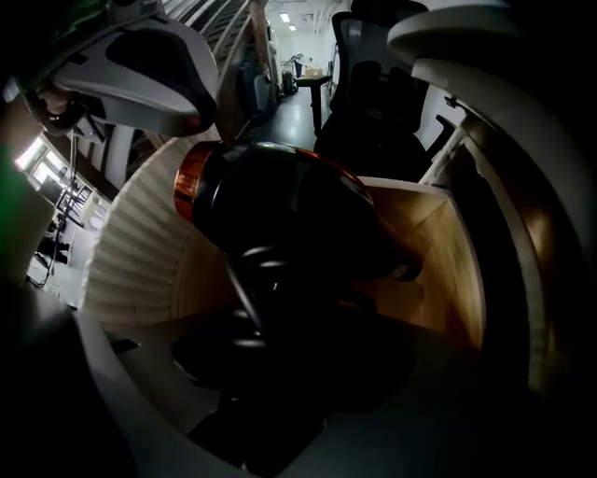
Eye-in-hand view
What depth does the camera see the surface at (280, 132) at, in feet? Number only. 4.5
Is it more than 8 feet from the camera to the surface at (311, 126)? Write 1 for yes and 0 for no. 0
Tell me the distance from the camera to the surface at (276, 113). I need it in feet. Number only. 5.1
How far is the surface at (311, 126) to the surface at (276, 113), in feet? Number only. 2.0
